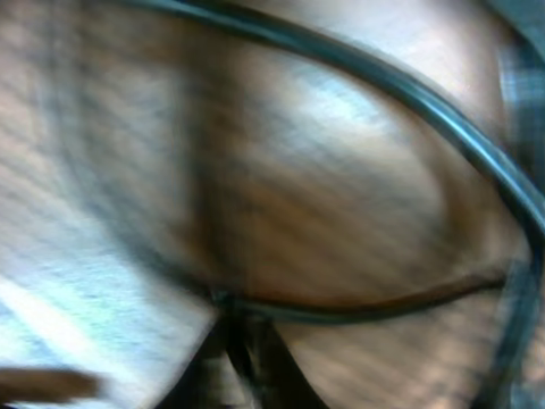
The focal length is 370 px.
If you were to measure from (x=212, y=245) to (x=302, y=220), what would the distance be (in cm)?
2.2

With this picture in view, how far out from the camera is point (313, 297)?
0.095m

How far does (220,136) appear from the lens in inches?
3.16

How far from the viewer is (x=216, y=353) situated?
7.2 centimetres

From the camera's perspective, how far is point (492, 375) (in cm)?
10.9

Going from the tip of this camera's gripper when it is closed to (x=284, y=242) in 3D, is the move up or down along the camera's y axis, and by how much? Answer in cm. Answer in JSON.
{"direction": "up", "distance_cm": 2.5}

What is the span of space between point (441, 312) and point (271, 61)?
3.02 inches

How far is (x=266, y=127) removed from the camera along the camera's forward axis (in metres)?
0.081

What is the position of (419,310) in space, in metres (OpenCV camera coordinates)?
(0.038, 0.028, 0.099)

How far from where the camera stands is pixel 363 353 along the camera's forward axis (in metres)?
0.102

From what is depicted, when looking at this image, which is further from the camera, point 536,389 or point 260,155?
point 536,389

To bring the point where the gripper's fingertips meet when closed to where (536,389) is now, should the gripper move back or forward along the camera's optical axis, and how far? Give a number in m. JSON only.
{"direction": "forward", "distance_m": 0.018}

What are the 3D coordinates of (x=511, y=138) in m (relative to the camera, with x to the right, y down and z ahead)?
(0.054, -0.015, 0.087)

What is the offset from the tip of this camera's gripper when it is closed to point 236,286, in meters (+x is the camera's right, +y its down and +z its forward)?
(-0.001, -0.013, -0.003)

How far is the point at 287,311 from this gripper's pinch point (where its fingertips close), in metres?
0.013

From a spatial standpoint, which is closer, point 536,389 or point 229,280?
point 229,280

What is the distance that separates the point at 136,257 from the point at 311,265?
0.043 metres

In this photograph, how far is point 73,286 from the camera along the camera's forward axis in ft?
0.287

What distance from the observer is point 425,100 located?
0.083 meters

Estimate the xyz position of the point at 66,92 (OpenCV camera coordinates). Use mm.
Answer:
(-43, -23, 74)

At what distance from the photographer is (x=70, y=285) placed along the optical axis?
0.087 meters

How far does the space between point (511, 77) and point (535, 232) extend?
0.038m

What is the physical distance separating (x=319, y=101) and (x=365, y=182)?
0.071 feet

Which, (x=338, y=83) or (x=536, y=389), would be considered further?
(x=536, y=389)
